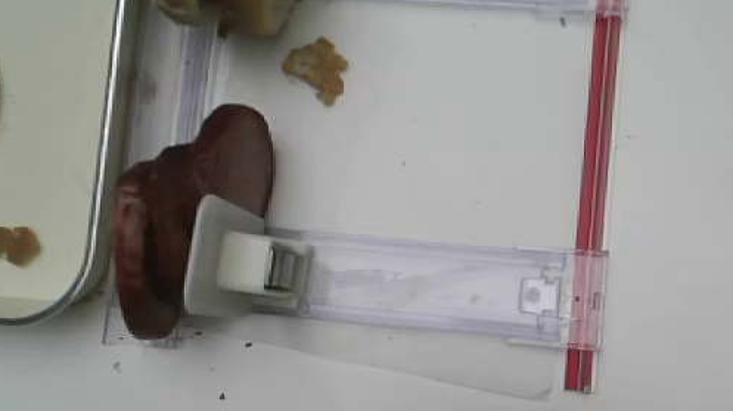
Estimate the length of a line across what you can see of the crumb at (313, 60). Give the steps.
True size ~ 2.3 cm
Edges: (297, 48), (342, 84)
Apparent size = sqrt((342 - 297)**2 + (84 - 48)**2) = 58 px
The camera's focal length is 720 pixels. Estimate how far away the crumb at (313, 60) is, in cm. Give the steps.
Depth = focal length * true size / apparent size = 720 * 2.3 / 58 = 28.6 cm
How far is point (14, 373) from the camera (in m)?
0.29
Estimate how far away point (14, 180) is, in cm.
29.2
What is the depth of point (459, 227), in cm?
28.4
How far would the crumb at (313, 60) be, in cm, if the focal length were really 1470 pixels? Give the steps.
Depth = focal length * true size / apparent size = 1470 * 2.3 / 58 = 58.3 cm
